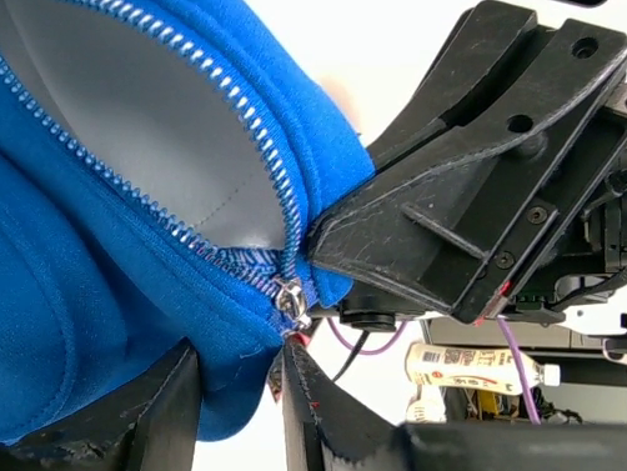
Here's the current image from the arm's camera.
Tell me how far the end effector's fingertips are from the pale zipper at pixel (148, 203). Report lengths in inches. Roughly is fine. Return JSON.
Answer: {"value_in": 2}
How far is the slider at pixel (291, 299) from where the fingertips are (inches)? Roughly is fine. Return JSON.
Answer: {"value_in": 1}
